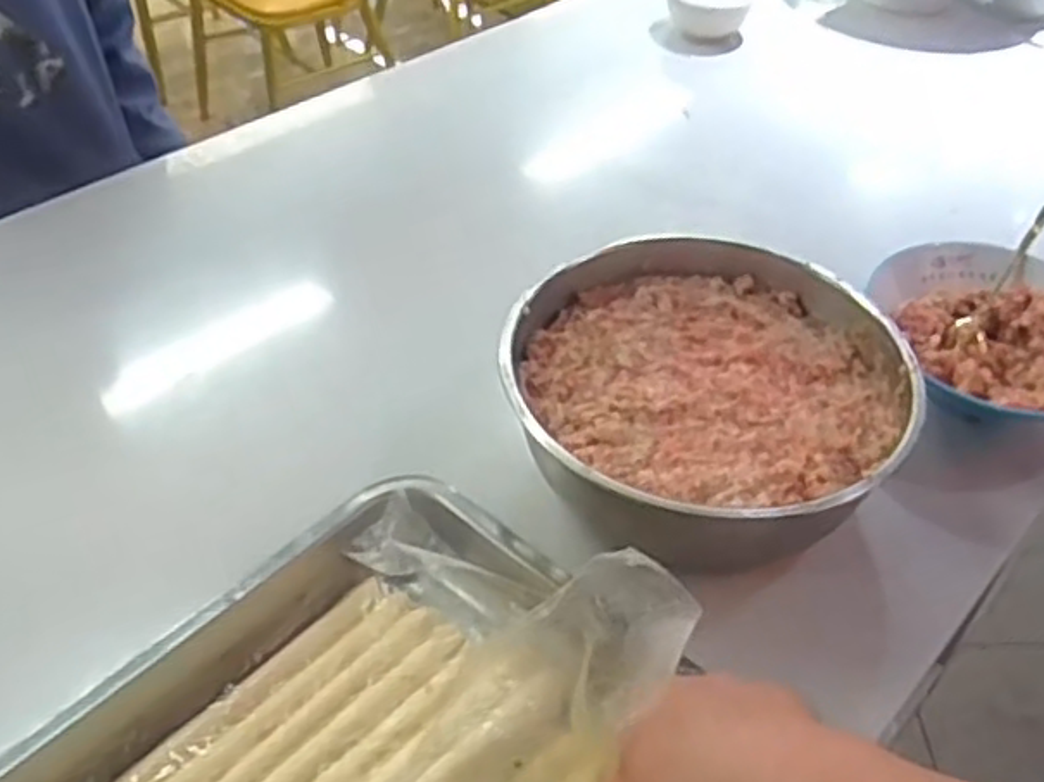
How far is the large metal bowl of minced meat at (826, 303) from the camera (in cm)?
63.7
